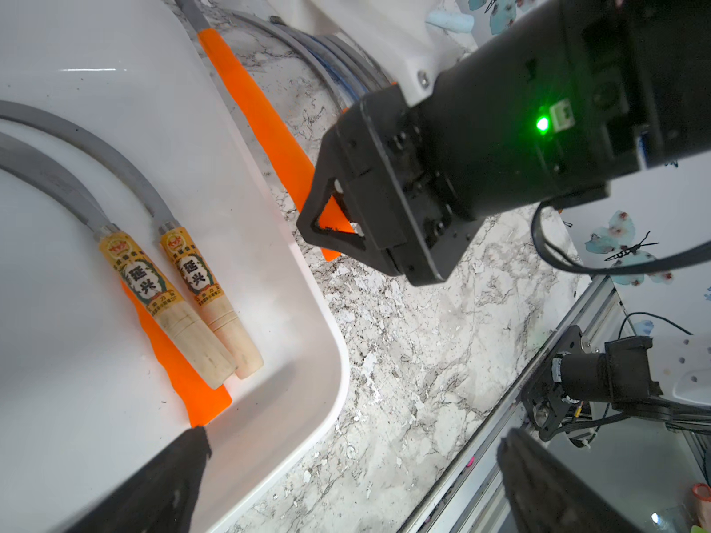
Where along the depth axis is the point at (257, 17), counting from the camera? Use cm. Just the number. 36
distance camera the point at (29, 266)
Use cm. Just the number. 20
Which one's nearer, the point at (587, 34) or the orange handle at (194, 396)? point at (587, 34)
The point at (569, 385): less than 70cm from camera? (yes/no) Yes.
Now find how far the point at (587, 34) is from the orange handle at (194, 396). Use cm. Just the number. 28
